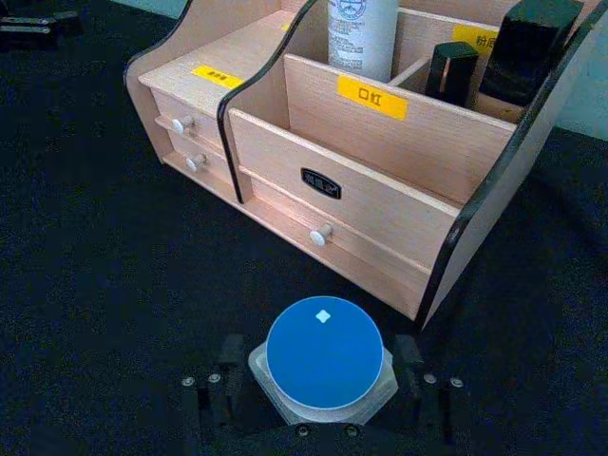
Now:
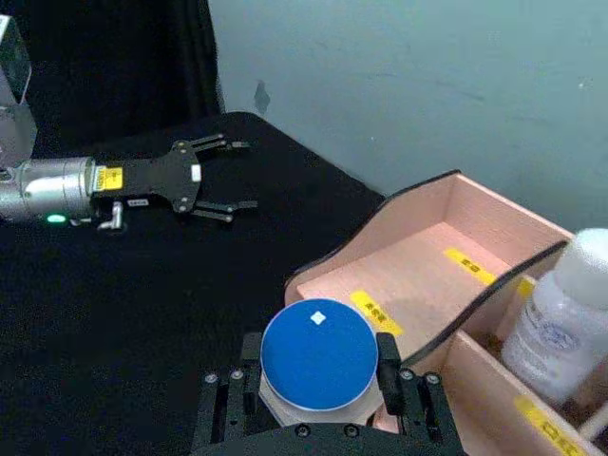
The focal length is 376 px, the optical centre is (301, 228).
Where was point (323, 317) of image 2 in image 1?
moved
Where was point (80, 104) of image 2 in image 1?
out of view
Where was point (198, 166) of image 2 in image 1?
out of view
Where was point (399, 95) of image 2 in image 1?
out of view
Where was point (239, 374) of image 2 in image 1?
on the gripper
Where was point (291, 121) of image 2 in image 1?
out of view
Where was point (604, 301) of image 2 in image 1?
out of view
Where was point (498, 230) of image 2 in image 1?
out of view
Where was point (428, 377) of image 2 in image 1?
on the gripper
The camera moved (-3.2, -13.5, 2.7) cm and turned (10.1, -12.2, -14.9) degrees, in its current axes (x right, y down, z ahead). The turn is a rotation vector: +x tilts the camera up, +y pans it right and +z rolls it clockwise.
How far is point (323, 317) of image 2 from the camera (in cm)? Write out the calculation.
Same point in image 1: it moved, so can't triangulate
Depth: about 15.5 cm
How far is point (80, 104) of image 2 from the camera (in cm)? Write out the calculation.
Same point in image 1: out of view, so can't triangulate
Depth: about 80.5 cm
